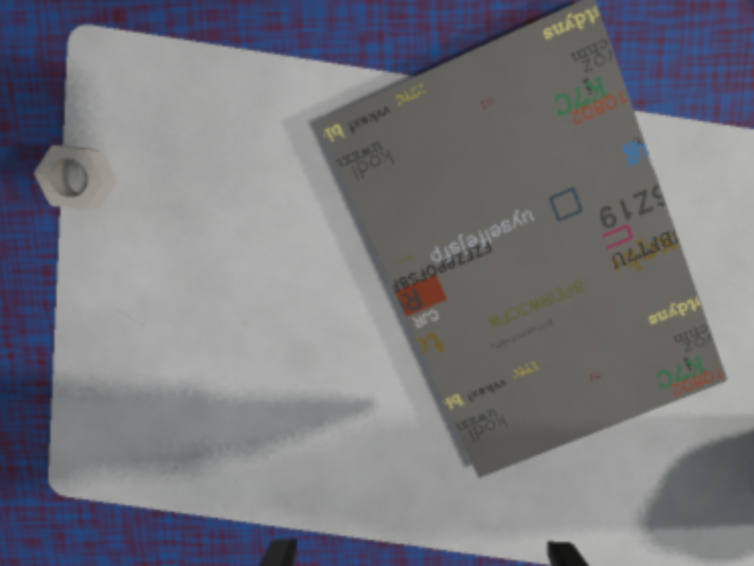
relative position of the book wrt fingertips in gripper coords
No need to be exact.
0.05 m to the right, 0.07 m up, 0.10 m forward
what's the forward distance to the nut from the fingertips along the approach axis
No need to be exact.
0.11 m
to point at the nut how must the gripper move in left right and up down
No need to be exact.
0.15 m to the left, 0.10 m up
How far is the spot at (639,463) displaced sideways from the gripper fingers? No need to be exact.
0.11 m to the right
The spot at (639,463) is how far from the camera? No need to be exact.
0.27 m
